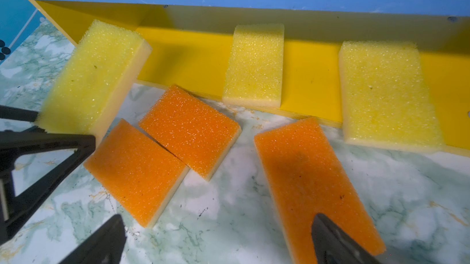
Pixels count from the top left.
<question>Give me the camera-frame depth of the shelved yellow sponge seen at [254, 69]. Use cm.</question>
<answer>24.1 centimetres.</answer>
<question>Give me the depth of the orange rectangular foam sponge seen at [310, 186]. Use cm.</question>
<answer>17.9 centimetres.</answer>
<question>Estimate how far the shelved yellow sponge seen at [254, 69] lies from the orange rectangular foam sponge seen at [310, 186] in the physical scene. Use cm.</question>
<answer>13.6 centimetres.</answer>
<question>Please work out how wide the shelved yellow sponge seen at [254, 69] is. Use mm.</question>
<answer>66 millimetres.</answer>
